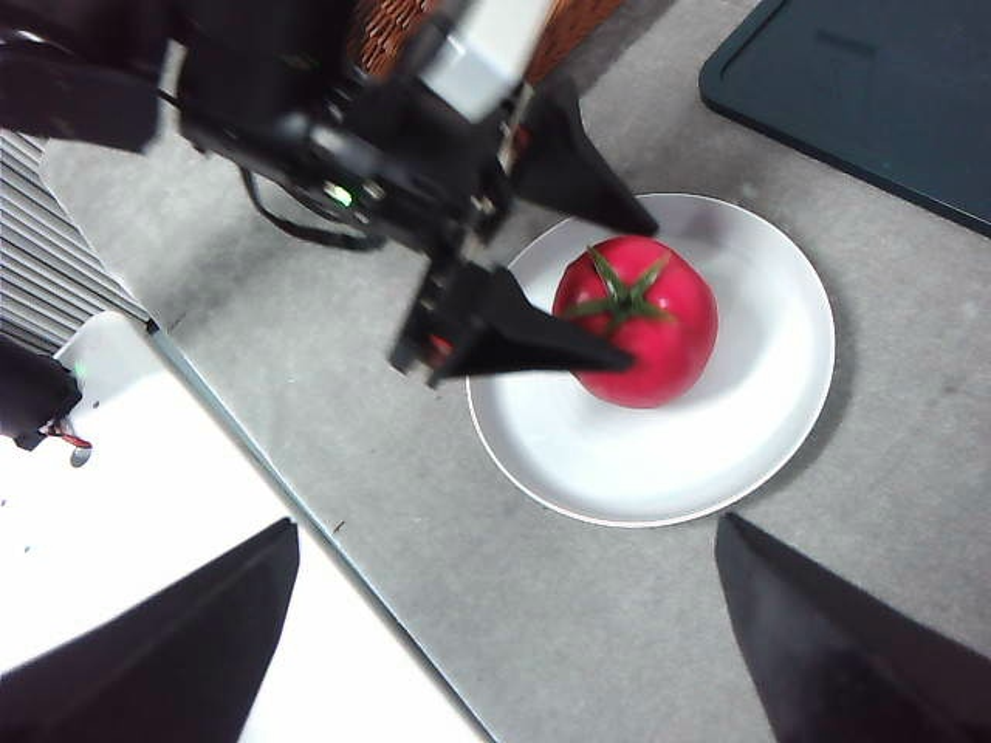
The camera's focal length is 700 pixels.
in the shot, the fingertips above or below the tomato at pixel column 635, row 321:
below
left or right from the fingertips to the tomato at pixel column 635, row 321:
right
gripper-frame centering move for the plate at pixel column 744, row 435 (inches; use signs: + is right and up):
(+4.4, -3.1)
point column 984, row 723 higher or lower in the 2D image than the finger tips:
lower
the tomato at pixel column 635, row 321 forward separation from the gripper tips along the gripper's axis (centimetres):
18.0
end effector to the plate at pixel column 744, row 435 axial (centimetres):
19.6
